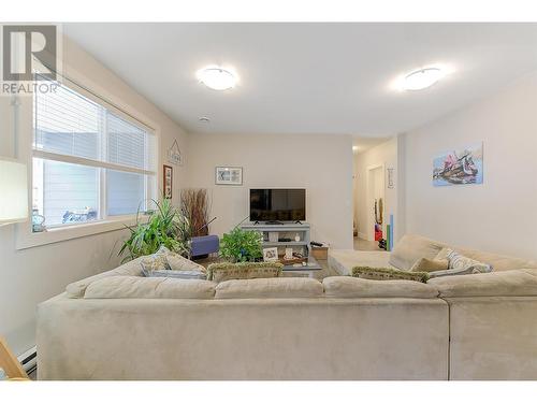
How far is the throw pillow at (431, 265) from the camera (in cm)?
199.2
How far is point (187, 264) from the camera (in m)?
1.92
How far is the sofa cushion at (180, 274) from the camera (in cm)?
168.8
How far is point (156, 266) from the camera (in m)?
1.91
